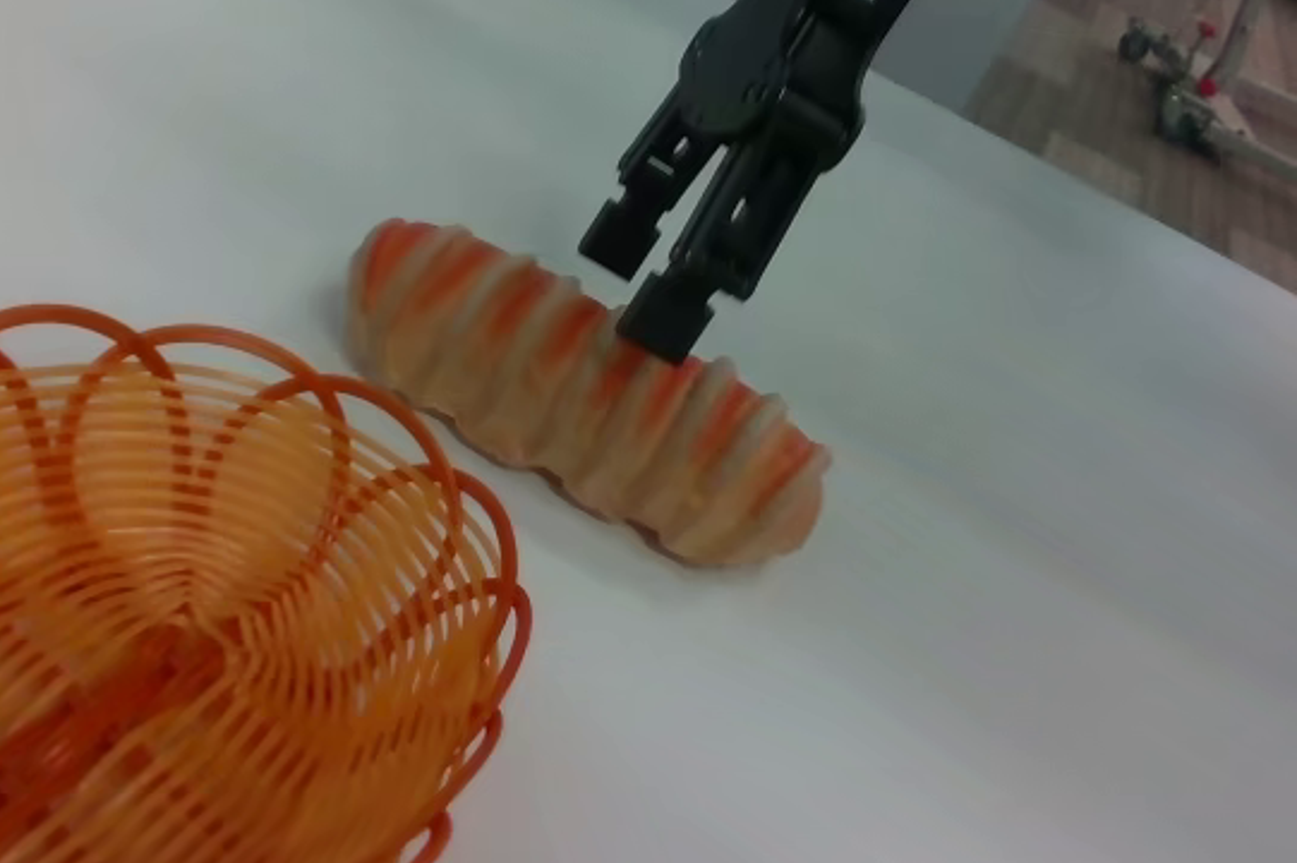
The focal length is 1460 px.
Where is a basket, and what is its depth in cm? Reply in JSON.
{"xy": [116, 607], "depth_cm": 28.4}
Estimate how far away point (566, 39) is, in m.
0.650
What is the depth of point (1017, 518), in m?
0.451
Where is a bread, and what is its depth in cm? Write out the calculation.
Pixel: (495, 344)
Edges: (353, 270), (814, 520)
Span in pixels = √((814 - 353)² + (520 - 270)²) = 524 px
Real span ≈ 13.5 cm
Depth = focal length × real span / span in pixels = 1460 × 13.5 / 524 = 37.6 cm
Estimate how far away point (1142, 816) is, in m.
0.358
